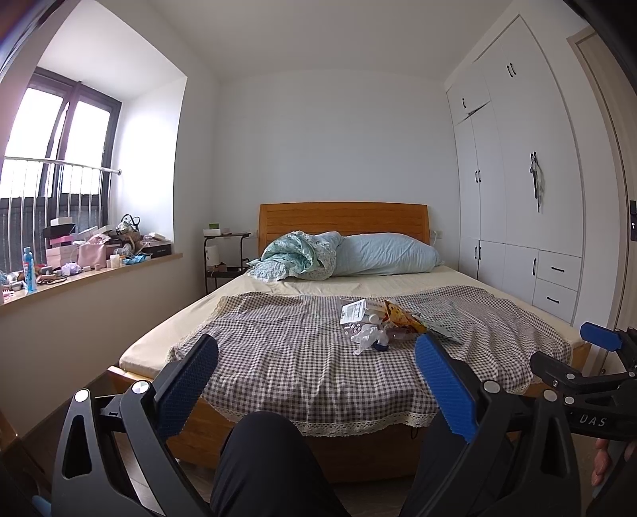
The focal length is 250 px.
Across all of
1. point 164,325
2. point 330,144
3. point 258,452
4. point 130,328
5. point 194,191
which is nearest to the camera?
point 258,452

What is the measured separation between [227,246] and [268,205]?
61.6cm

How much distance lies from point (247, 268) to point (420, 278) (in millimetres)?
1496

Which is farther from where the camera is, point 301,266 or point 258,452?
point 301,266

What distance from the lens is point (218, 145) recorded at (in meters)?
2.39

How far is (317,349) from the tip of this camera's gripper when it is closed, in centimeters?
58.0

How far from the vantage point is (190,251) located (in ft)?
6.82

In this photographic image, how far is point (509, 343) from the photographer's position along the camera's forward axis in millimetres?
604

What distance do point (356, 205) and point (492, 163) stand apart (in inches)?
56.34

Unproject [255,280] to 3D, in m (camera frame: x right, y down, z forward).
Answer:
(-0.404, 0.085, 1.629)

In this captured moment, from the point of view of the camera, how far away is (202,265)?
2.28 meters

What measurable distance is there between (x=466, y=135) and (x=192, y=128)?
2813 millimetres

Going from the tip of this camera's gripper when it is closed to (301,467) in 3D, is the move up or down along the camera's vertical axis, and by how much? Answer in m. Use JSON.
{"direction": "down", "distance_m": 0.242}

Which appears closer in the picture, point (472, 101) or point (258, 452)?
point (258, 452)

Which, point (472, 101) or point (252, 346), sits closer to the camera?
point (252, 346)

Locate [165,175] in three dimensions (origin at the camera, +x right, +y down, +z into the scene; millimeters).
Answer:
(-1295, -798, 1722)

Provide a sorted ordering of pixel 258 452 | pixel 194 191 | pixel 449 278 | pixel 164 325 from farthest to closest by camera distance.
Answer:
pixel 194 191 > pixel 449 278 > pixel 164 325 > pixel 258 452

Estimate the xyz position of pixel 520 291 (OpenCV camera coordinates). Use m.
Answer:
(1.577, 0.182, 1.387)

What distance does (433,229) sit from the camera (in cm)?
242.7

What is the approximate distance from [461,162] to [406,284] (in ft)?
5.92

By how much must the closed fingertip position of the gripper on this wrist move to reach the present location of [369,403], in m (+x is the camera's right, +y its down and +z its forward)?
(0.119, 0.265, 0.342)

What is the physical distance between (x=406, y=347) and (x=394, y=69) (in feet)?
9.91

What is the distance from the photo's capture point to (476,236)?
6.793ft

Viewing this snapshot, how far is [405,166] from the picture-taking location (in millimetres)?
2341

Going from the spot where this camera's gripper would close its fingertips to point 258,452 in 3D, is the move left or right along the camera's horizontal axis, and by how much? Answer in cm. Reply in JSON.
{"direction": "left", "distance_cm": 7.9}

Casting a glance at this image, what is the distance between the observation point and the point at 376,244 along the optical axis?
5.985 ft

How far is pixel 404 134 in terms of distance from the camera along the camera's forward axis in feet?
7.48
